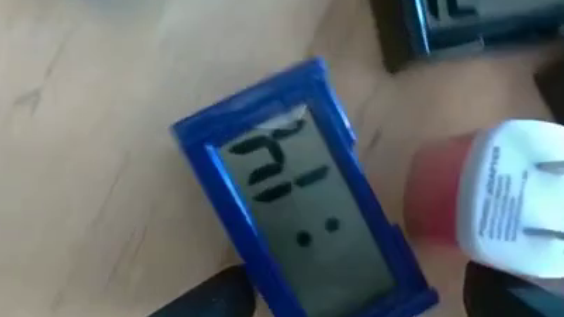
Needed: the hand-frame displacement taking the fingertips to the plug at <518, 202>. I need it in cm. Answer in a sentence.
The gripper-frame move from the fingertips to the plug at <518, 202> is 2.5 centimetres to the right, 2.7 centimetres up and 1.9 centimetres back.
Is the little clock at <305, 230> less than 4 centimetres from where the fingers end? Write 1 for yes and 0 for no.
1
